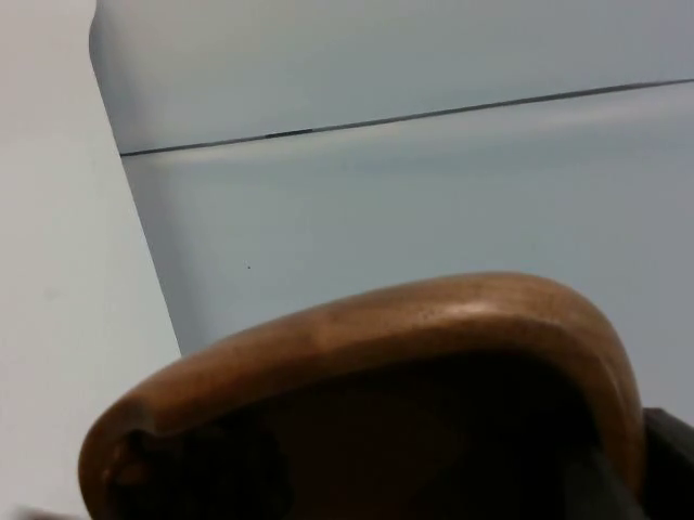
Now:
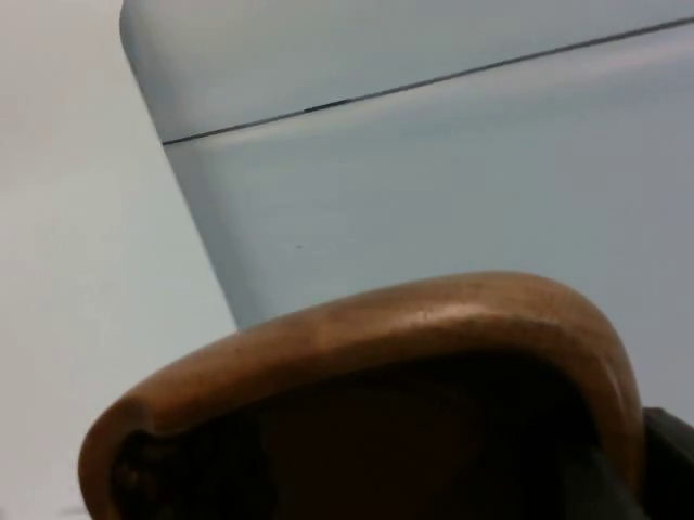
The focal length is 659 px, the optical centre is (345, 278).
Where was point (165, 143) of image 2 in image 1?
[123, 155]
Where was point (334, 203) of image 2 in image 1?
[287, 228]
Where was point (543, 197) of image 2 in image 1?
[486, 240]
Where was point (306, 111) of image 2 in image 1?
[269, 136]
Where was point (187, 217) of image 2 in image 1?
[138, 229]
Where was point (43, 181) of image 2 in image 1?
out of view
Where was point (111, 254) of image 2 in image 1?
[58, 260]
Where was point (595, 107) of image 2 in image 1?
[539, 162]
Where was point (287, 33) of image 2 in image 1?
[256, 61]
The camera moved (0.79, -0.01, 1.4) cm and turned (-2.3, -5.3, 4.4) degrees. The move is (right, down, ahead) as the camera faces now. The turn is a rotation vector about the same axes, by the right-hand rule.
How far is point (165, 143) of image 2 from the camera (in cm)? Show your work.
Same point in image 1: (123, 155)
Lens distortion: small
With the camera's turn undone = (123, 155) rotated by (2.3, 5.3, -4.4) degrees = (178, 146)
Parallax in x = 178 - 165 = 13 px
Pixels from centre = 178 - 345 = -167 px
Depth = (focal length × move right - pixels from centre × move ahead) / parallax = (659 × 0.79 - (-167) × 1.4) / 13 = (520.61 - (-233.8)) / 13 = 754.41 / 13 = 58.0 cm
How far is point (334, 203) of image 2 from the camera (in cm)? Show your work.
Same point in image 1: (287, 228)
Lens distortion: small
With the camera's turn undone = (287, 228) rotated by (2.3, 5.3, -4.4) degrees = (343, 204)
Parallax in x = 343 - 334 = 9 px, too small to triangulate
Estimated depth ≈ 55.4 cm
